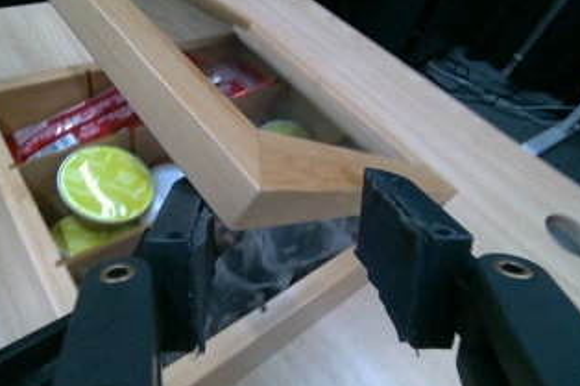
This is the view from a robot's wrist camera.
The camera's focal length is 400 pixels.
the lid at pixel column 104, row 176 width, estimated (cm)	5.1
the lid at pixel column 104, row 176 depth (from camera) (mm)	230
